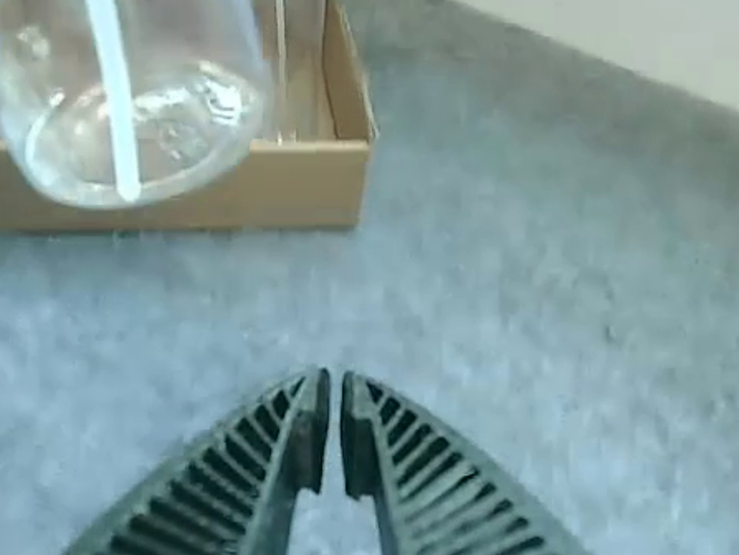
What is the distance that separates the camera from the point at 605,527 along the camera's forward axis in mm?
228

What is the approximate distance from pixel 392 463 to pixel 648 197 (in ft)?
0.924

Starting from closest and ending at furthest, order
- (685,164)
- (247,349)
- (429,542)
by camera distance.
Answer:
(429,542) < (247,349) < (685,164)

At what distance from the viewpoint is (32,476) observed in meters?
0.219

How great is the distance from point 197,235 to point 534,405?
144 mm

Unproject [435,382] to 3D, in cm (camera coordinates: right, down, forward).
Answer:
(2.3, 3.6, 25.9)

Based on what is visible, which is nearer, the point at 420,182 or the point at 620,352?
the point at 620,352

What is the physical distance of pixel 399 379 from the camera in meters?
0.258

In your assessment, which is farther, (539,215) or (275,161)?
(539,215)

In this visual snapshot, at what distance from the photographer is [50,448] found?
0.226 m

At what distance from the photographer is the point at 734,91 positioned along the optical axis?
40.7 centimetres

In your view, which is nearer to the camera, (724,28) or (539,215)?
(539,215)

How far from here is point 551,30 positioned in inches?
17.50

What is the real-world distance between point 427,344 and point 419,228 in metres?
0.062

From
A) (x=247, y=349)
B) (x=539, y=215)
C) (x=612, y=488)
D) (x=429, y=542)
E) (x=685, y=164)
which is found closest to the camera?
(x=429, y=542)

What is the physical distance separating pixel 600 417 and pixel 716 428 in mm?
41

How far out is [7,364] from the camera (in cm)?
24.5

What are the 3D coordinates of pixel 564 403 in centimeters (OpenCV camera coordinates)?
(6.8, 4.4, 25.9)

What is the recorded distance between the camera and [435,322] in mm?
279

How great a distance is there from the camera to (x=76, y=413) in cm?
23.5

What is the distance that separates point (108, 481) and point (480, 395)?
121 mm

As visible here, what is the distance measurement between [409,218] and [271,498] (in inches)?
8.90

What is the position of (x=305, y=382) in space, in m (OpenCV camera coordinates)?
(-0.011, 0.018, 0.128)
